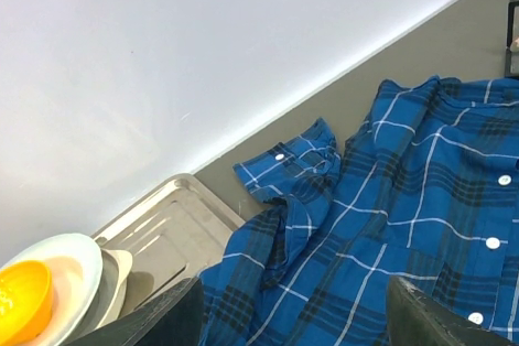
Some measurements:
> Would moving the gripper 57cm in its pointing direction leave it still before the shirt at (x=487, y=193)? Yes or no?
no
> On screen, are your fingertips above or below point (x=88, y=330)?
above
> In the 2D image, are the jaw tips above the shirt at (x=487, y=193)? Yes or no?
no
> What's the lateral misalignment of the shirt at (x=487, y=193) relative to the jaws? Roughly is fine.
21cm right
